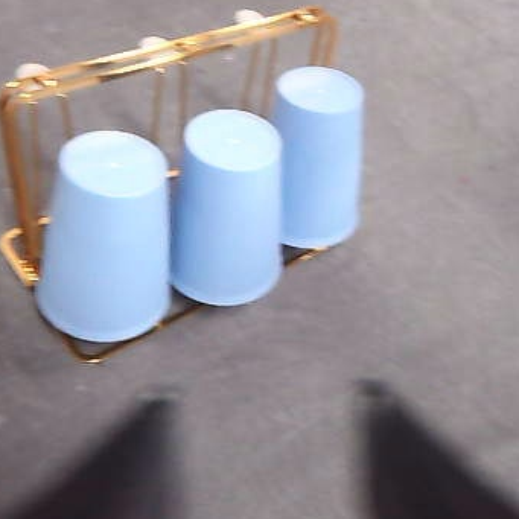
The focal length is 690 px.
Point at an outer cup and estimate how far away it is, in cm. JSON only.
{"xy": [102, 288], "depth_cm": 39.0}
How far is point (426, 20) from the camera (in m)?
0.835
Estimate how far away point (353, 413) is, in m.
0.469
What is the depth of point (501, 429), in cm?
48.0
